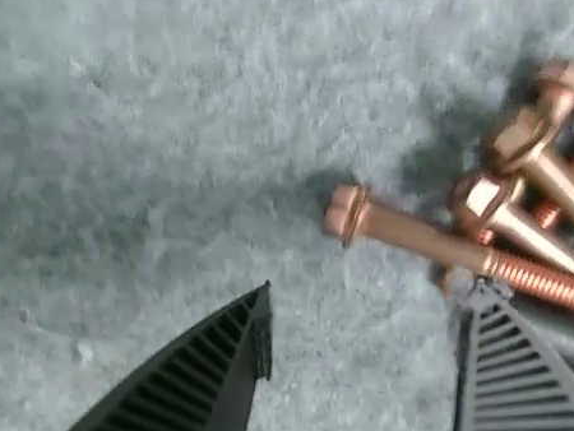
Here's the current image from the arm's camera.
**Assess if the point at column 212, row 343 is at a larger distance from the camera than the point at column 166, row 177. Yes or no?**
No.

**From the viewpoint of this shot, is the point at column 357, row 107 under 10 cm away? Yes or no?**
No.

**From the point at column 166, row 177, how far is the point at column 272, row 223 in centimeters?**
~3.5 cm

**How far from the point at column 102, row 97 is the point at column 357, row 107 in centimeters?**
About 7.7 cm, straight-line.

**Estimate how far from the lens the point at column 102, row 97 is. Report lengths in centimeters.**
Roughly 17.5 cm from the viewpoint.

**Distance of the point at column 353, row 194 from the lens in centimeters?**
15.8 cm.

**What is the true 3D distance from the point at column 353, row 171 to the point at column 212, row 343 in centimeters?**
Roughly 7.8 cm.

**How far away does the point at column 272, row 223 sit from the point where this was shot in centimeters?**
It's roughly 17.0 cm from the lens.

